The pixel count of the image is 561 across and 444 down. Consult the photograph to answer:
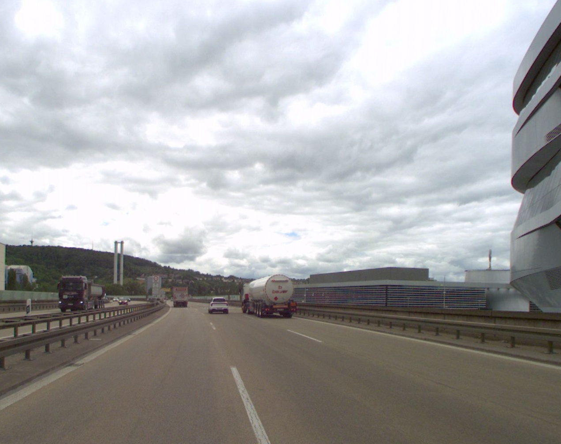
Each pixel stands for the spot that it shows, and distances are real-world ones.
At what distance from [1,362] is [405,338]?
13761 millimetres

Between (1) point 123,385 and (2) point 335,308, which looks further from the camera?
(2) point 335,308

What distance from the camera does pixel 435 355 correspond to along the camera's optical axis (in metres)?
12.0

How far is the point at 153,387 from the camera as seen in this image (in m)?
6.73

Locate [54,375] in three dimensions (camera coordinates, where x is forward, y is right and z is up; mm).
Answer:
(7460, -4482, -2956)

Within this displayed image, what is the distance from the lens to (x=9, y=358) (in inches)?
339

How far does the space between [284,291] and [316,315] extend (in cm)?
430

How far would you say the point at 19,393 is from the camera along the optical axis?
19.6 ft

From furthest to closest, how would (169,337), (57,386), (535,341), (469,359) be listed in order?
(169,337) > (535,341) > (469,359) > (57,386)

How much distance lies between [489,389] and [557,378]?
205 centimetres

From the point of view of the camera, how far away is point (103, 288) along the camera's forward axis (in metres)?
48.7

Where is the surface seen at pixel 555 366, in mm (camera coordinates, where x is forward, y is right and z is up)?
(10399, 5829, -3202)

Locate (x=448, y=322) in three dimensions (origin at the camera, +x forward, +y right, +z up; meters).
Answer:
(16.49, 5.79, -3.65)

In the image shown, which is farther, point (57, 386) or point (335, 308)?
point (335, 308)

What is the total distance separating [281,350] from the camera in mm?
12525

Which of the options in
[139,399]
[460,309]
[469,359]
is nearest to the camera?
[139,399]

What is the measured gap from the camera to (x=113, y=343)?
13.6m

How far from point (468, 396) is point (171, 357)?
21.6 ft

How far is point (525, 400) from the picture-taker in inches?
273

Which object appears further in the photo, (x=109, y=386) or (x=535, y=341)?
(x=535, y=341)

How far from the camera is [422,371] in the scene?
9319 millimetres

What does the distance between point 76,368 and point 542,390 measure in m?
8.65

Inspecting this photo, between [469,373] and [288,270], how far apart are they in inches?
929
